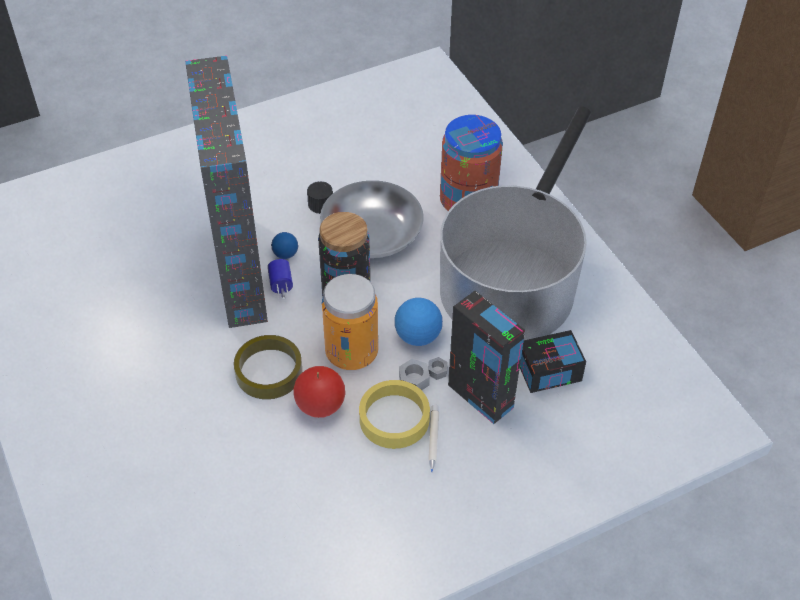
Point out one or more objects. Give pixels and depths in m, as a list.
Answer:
- pot [517,247]: 1.691 m
- jar [343,247]: 1.497 m

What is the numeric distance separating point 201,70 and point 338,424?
495 mm

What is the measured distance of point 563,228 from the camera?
5.313ft

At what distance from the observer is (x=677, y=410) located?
150.9cm

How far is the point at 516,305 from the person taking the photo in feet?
4.957

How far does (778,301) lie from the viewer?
2775mm

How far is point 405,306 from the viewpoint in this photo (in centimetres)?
154.2

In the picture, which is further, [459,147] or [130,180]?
[130,180]

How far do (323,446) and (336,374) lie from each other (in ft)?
0.310

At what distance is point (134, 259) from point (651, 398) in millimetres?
770

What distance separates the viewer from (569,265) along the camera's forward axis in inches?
64.52

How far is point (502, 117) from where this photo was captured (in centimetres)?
302.3

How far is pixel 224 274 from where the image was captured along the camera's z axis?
1.507 m

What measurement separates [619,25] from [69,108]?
5.062 ft

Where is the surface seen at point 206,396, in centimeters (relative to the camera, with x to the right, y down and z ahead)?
(-25.9, 12.9, 151.9)

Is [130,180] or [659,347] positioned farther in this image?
[130,180]

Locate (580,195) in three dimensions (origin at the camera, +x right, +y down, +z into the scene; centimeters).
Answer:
(47.8, -27.7, 300.7)
